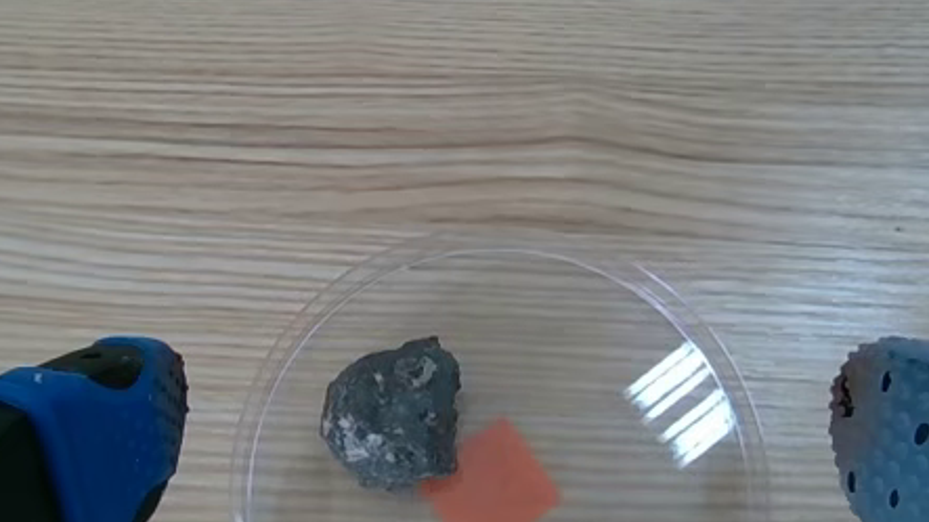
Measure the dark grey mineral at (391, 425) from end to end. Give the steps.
Actual span: about 2.6 cm
Opposite edges: (391, 351), (391, 489)
Span in pixels = 489 - 351 = 138 px
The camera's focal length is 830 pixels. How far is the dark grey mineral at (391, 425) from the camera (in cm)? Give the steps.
Depth = focal length * actual span / span in pixels = 830 * 2.6 / 138 = 15.6 cm
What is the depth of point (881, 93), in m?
0.171
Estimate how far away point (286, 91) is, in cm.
18.5
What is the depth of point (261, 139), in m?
0.182
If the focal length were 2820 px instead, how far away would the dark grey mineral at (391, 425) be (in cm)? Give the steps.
Depth = focal length * actual span / span in pixels = 2820 * 2.6 / 138 = 53.1 cm
